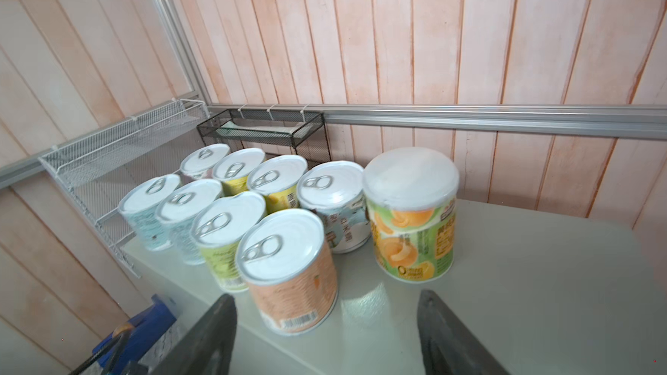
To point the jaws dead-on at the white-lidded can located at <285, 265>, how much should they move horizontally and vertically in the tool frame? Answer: Left 0.025 meters, down 0.062 meters.
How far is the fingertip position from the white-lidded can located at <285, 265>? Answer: Approx. 0.101 meters.
